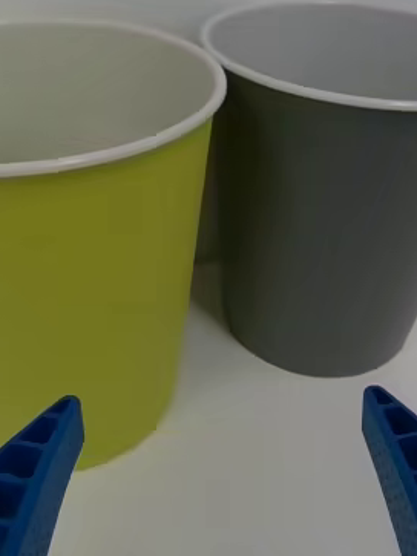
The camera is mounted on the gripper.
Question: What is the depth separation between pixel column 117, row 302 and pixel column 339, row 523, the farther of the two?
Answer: 2.3 in farther.

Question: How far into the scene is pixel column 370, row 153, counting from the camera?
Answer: About 12.6 in from the camera.

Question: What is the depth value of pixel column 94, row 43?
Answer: Close to 15.2 in.

